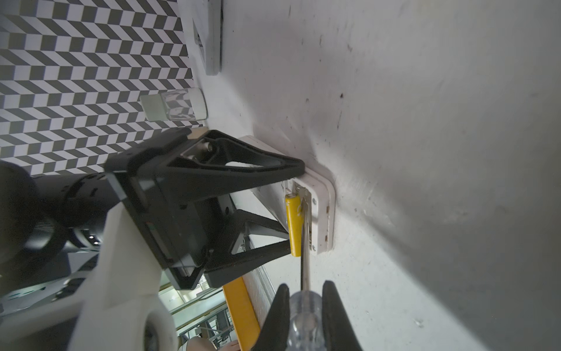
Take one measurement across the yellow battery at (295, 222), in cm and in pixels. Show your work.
Actual span ≈ 4.5 cm
Opposite edges: (293, 193), (299, 256)
Span in pixels = √((299 - 293)² + (256 - 193)²) = 63 px
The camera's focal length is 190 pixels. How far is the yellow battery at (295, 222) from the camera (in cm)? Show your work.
Distance = focal length × actual span / span in pixels = 190 × 4.5 / 63 = 13.6 cm
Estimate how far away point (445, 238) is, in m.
0.071
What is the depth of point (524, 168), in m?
0.049
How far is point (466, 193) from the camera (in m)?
0.062
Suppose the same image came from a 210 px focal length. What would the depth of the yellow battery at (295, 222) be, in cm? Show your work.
Distance = focal length × actual span / span in pixels = 210 × 4.5 / 63 = 15.0 cm
